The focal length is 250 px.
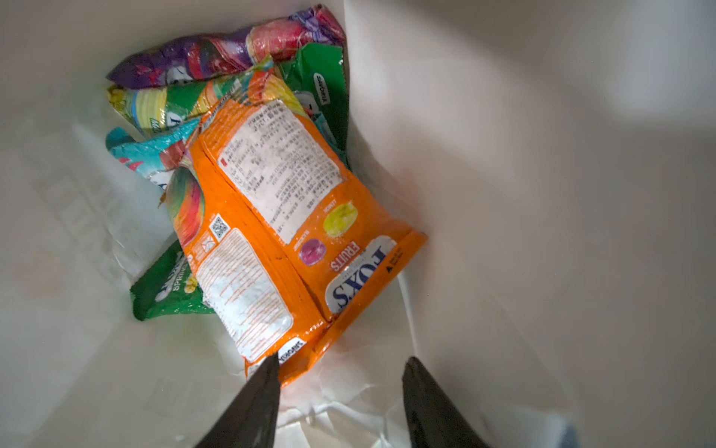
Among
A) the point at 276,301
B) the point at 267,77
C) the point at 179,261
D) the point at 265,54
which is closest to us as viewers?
the point at 276,301

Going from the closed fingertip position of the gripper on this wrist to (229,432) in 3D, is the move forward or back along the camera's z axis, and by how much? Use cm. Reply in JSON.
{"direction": "back", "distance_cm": 3.5}

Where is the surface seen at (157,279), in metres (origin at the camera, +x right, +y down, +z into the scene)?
(-0.152, 0.042, 0.206)

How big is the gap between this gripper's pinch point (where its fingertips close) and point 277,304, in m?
0.052

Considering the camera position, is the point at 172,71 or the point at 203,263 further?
the point at 172,71

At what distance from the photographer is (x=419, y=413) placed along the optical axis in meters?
0.074

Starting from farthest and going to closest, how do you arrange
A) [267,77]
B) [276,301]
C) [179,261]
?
[179,261]
[267,77]
[276,301]

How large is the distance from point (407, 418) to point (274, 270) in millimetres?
87

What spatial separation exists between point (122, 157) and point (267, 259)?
0.500 ft

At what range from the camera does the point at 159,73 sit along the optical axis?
187 mm

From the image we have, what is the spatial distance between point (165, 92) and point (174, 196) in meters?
0.074

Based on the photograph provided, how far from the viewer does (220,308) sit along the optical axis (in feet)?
0.474

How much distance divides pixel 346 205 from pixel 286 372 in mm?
87

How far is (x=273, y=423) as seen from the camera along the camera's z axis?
0.083 meters

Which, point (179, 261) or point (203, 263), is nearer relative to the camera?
point (203, 263)

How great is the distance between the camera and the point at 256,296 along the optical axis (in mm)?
136

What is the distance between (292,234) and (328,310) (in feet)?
0.140

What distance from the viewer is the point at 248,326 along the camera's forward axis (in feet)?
0.442

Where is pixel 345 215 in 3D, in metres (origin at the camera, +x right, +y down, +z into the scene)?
(0.002, -0.004, 0.135)

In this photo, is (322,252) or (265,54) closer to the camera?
(322,252)

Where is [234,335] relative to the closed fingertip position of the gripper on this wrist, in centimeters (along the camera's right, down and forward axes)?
(-5.9, 0.7, 4.6)

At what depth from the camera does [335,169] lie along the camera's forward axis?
14.2 cm

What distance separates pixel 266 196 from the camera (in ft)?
0.461

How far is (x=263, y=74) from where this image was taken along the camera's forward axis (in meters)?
0.157

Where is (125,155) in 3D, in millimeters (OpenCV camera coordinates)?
(-166, -49, 191)

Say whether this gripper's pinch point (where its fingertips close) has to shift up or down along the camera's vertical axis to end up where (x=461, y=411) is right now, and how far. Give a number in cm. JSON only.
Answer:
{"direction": "down", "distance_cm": 4.1}

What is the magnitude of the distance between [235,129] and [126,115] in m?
0.112
